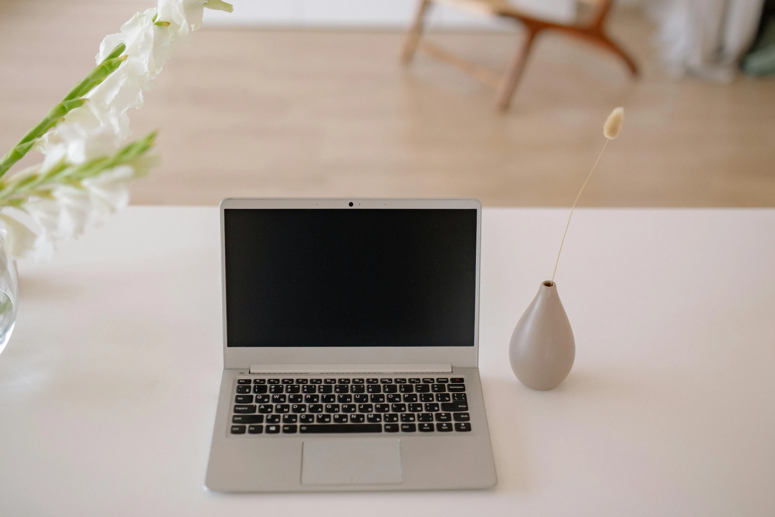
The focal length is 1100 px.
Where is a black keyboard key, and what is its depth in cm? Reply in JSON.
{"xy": [341, 429], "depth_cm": 122.2}
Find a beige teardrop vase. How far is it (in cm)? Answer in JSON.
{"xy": [542, 342], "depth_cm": 126.3}
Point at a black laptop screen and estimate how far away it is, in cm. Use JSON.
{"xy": [350, 278], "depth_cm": 131.6}
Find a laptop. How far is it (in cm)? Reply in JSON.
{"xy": [350, 346], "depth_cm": 131.4}
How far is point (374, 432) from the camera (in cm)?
122.0
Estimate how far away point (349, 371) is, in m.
1.30
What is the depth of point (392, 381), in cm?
128.5
